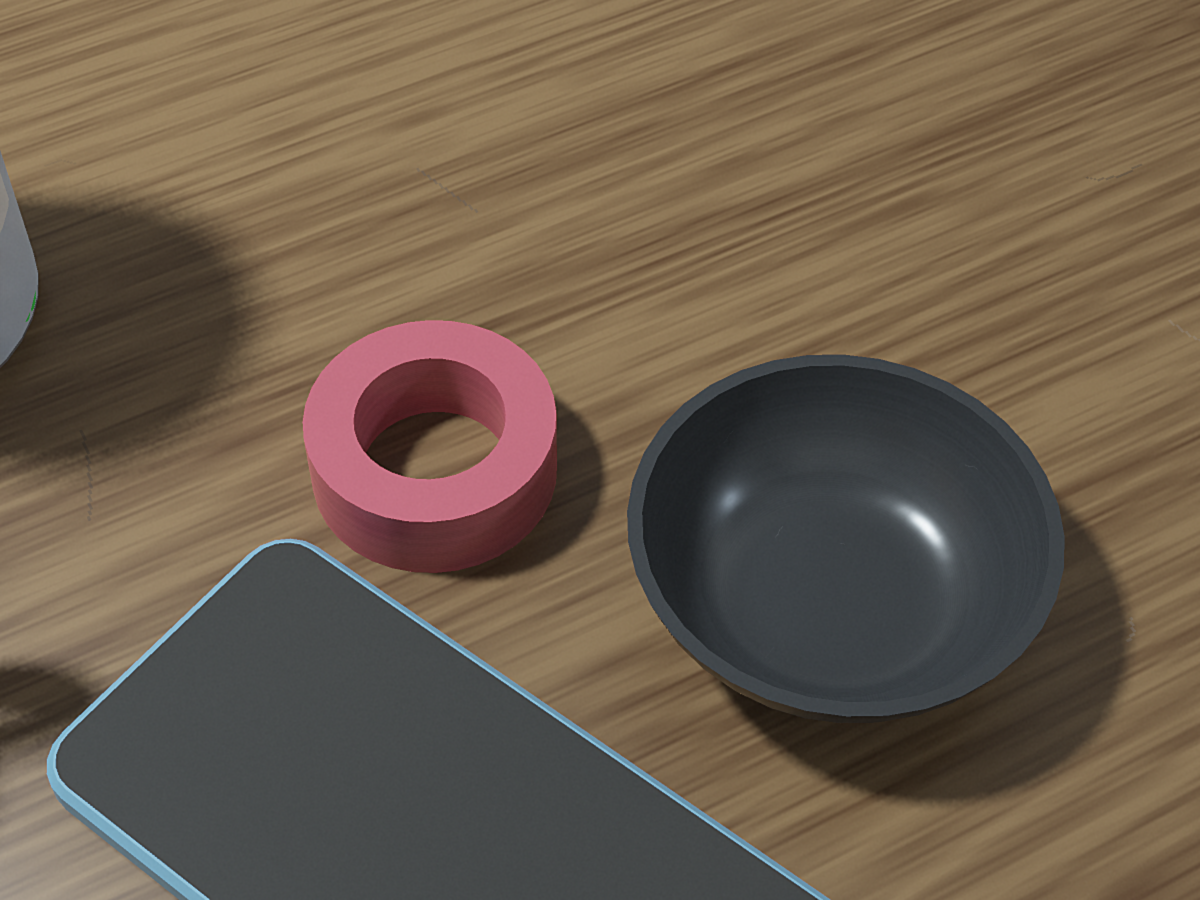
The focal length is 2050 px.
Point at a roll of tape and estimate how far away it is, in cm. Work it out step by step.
Location: (416, 385)
Endpoints: (430, 320), (430, 572)
Span in pixels = 572 - 320 = 252 px
Physical span: about 5.6 cm
Distance from the camera = focal length * physical span / span in pixels = 2050 * 5.6 / 252 = 45.6 cm
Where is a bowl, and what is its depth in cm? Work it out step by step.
Location: (845, 537)
Endpoints: (628, 538), (1064, 538)
Span in pixels = 1064 - 628 = 436 px
Physical span: about 8.6 cm
Distance from the camera = focal length * physical span / span in pixels = 2050 * 8.6 / 436 = 40.4 cm
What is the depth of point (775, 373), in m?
0.428
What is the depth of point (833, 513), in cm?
43.5
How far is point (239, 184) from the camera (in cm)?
49.6
